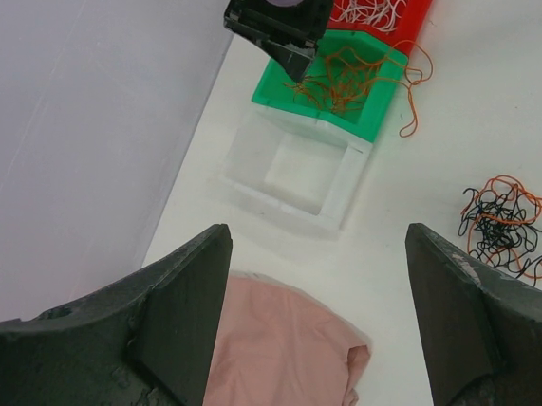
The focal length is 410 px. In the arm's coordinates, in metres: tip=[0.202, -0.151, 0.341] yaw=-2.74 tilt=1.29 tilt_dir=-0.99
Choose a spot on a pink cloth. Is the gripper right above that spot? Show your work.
Pink cloth: pixel (289, 354)
Spot straight below the gripper: (498, 294)
Offset right in the image ~ -0.245 m
Offset up in the image ~ -0.059 m
Image right, in the arm's axes = (cos(yaw), sin(yaw)) = (cos(-2.74), sin(-2.74)) = (-0.920, -0.391)
Image up, in the arm's axes = (-sin(yaw), cos(yaw)) = (0.391, -0.920)
Move = offset right * image right + offset up * image up = -0.245 * (-0.920, -0.391) + (-0.059) * (0.391, -0.920) = (0.202, 0.150) m
Goal = tip + move = (0.202, -0.151) + (0.202, 0.150) = (0.404, -0.001) m
Length of the move = sqrt(0.202**2 + 0.150**2) = 0.252 m
Lined up (within 0.02 m)? 0.252 >= 0.02, so no
